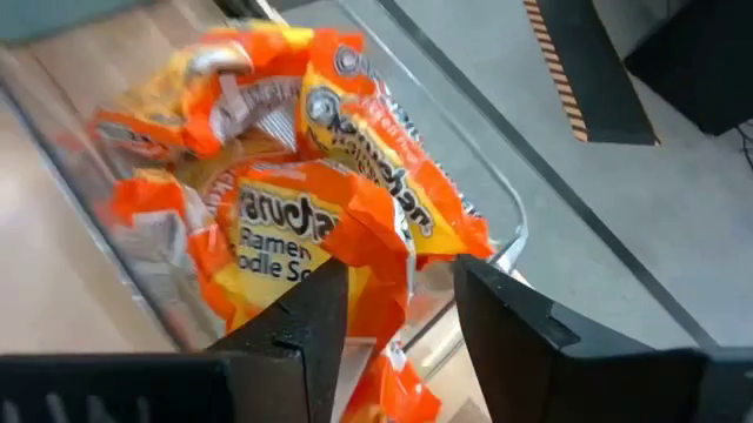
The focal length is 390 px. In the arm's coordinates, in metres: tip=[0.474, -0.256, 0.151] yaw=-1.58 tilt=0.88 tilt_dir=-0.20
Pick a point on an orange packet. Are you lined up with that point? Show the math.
Orange packet: at (353, 223)
Spot straight below the gripper: (410, 276)
Offset right in the picture ≈ -0.018 m
Offset up in the picture ≈ 0.010 m
Picture right, in the arm's axes = (cos(yaw), sin(yaw)) = (cos(-1.58), sin(-1.58)) = (-0.009, -1.000)
Picture up, in the arm's axes = (-sin(yaw), cos(yaw)) = (1.000, -0.009)
Move = offset right * picture right + offset up * picture up = -0.018 * (-0.009, -1.000) + 0.010 * (1.000, -0.009) = (0.010, 0.018) m
Goal = tip + move = (0.474, -0.256) + (0.010, 0.018) = (0.484, -0.238) m
Length of the move = sqrt(0.010^2 + 0.018^2) = 0.021 m
Lined up (within 0.02 m)? 0.021 >= 0.02, so no
